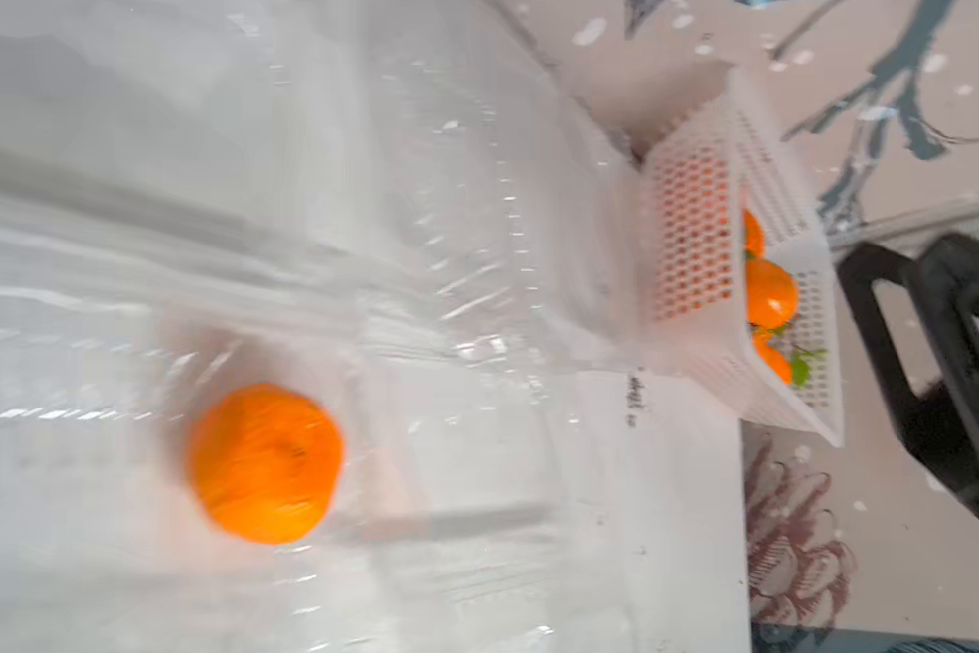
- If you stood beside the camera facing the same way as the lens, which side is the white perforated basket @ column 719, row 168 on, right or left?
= right
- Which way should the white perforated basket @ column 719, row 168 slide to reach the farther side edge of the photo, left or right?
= left
